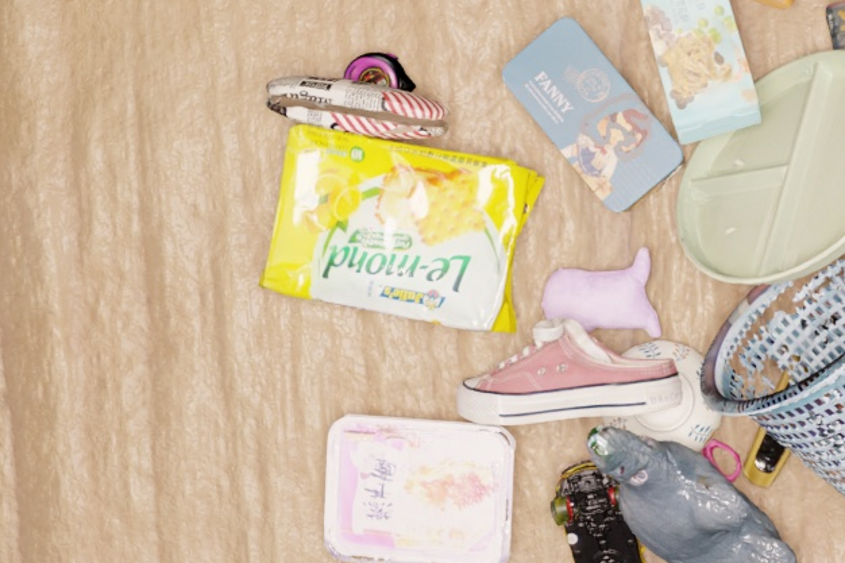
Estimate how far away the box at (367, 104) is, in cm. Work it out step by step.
Endpoints: (266, 89), (446, 124)
True size ≈ 16.2 cm
Apparent size = √((446 - 266)² + (124 - 89)²) = 183 px
Focal length ≈ 1240 px
Depth = focal length · true size / apparent size = 1240 · 16.2 / 183 = 109.8 cm
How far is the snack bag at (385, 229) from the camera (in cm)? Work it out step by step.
Endpoints: (277, 205), (514, 251)
True size ≈ 22.0 cm
Apparent size = √((514 - 277)² + (251 - 205)²) = 241 px
Depth = focal length · true size / apparent size = 1240 · 22.0 / 241 = 113.2 cm
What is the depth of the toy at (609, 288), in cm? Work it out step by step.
Endpoints: (542, 310), (656, 311)
True size ≈ 10.3 cm
Apparent size = √((656 - 542)² + (311 - 310)²) = 114 px
Depth = focal length · true size / apparent size = 1240 · 10.3 / 114 = 112.0 cm
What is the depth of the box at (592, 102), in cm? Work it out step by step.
Endpoints: (531, 41), (653, 188)
True size ≈ 17.0 cm
Apparent size = √((653 - 531)² + (188 - 41)²) = 191 px
Depth = focal length · true size / apparent size = 1240 · 17.0 / 191 = 110.4 cm
